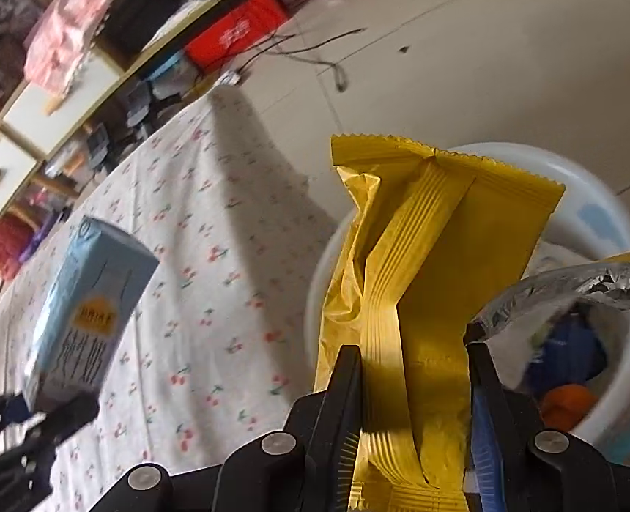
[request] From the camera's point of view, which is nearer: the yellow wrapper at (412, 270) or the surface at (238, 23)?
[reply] The yellow wrapper at (412, 270).
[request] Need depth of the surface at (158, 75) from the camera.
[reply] ~113.3 cm.
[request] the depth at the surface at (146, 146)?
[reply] ~44.8 cm.
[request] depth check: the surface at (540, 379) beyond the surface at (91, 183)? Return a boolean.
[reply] False
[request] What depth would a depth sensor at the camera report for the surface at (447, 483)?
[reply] ~10.3 cm.
